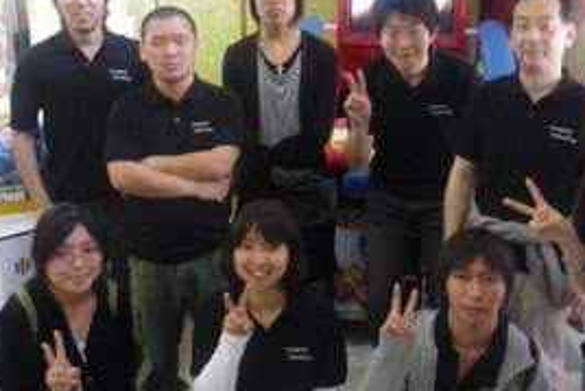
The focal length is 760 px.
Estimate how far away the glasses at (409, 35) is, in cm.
221.0
